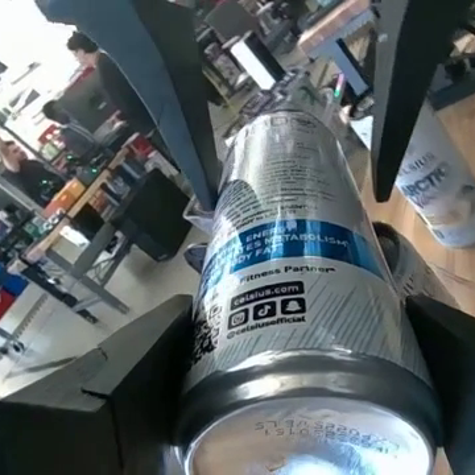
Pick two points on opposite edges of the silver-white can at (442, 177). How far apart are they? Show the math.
True size ≈ 5.2 cm
Opposite edges: (408, 199), (466, 162)
Size in pixels = sqrt((466 - 408)^2 + (199 - 162)^2) = 69 px
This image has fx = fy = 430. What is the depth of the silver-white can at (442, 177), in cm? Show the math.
Depth = focal length * true size / size in pixels = 430 * 5.2 / 69 = 32.4 cm
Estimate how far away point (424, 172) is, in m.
0.329
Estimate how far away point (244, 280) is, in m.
0.082
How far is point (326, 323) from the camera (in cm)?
7.2
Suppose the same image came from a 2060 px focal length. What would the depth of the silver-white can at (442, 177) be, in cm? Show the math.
Depth = focal length * true size / size in pixels = 2060 * 5.2 / 69 = 155.2 cm
